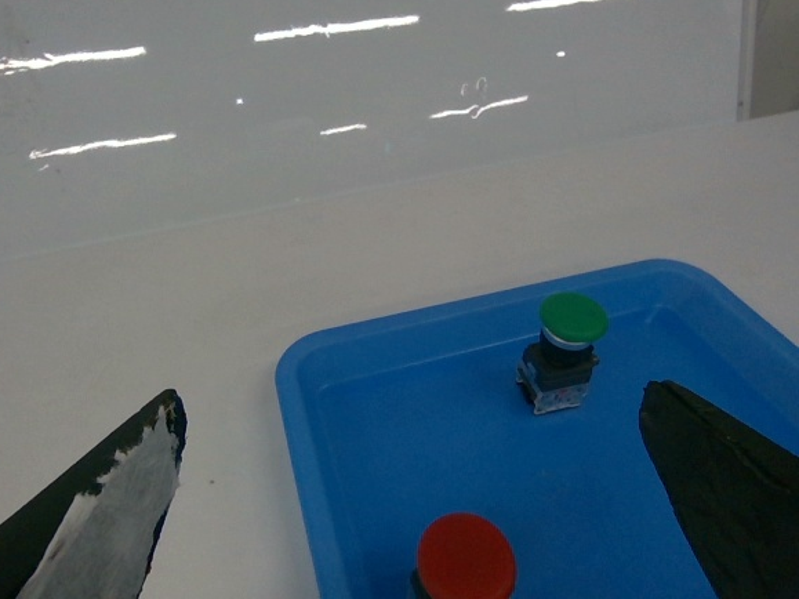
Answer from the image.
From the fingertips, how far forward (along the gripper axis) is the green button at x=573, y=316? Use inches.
about 7.1 inches
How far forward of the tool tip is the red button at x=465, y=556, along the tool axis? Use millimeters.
about 54 millimeters
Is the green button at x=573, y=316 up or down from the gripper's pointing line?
down
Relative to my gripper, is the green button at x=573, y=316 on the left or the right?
right
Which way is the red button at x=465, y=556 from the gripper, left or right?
right
